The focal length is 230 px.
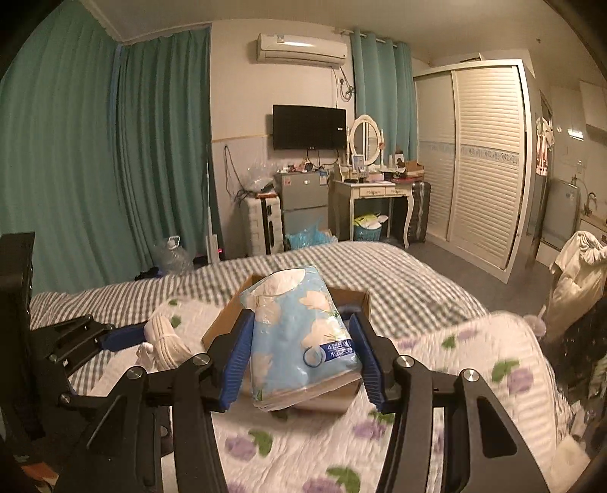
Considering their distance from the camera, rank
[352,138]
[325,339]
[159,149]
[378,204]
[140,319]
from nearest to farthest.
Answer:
[325,339]
[140,319]
[159,149]
[352,138]
[378,204]

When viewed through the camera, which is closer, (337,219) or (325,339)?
(325,339)

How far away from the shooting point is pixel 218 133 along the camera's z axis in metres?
1.77

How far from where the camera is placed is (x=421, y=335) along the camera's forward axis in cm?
41.0

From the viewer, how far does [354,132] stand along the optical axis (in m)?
2.06

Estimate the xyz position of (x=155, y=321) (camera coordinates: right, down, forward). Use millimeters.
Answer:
(-113, 50, 147)

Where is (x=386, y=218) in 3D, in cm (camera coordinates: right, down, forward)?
(84.9, -37.8, 230.2)

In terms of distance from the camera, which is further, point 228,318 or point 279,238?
point 279,238

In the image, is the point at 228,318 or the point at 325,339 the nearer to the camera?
the point at 325,339

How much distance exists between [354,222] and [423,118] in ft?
5.14

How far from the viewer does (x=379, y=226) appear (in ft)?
7.07

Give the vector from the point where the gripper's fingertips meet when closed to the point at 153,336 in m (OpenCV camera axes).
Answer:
(-0.112, 0.023, 0.009)

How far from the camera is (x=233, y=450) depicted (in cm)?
22.1

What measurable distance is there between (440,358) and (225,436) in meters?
0.34

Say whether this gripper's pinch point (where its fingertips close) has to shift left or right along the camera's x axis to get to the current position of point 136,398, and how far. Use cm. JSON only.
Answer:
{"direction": "left", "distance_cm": 5.4}

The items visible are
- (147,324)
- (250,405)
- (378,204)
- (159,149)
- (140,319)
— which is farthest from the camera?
(378,204)

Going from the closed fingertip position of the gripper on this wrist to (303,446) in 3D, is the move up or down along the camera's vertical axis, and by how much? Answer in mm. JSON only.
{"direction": "down", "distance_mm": 219}

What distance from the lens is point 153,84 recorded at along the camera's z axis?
1.36 metres

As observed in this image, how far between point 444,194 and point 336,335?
8.617 ft

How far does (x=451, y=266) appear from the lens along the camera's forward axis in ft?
6.16

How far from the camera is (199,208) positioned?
6.551ft

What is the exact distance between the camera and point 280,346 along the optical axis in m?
0.10

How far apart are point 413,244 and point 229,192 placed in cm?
195.3

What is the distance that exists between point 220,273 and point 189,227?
5.587 feet

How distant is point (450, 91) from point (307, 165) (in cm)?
175.6

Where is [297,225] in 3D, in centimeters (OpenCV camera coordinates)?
(-5.2, -24.4, 191.6)

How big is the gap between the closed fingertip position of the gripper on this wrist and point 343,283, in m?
0.45
